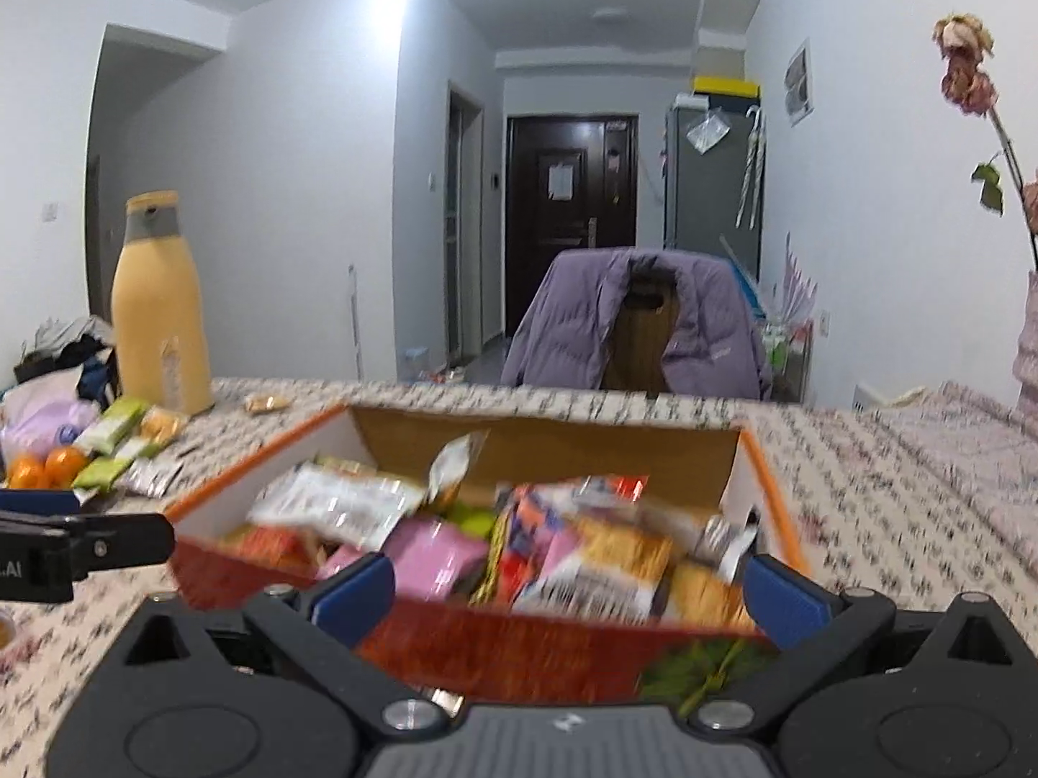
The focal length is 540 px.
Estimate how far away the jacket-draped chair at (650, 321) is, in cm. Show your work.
Real span ≈ 54.6 cm
Edge pixels: (524, 314), (755, 327)
Apparent span = √((755 − 524)² + (327 − 314)²) = 231 px
Depth = focal length × real span ÷ apparent span = 540 × 54.6 ÷ 231 = 127.6 cm
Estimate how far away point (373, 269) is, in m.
2.631
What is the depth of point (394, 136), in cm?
238.1
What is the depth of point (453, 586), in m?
0.253
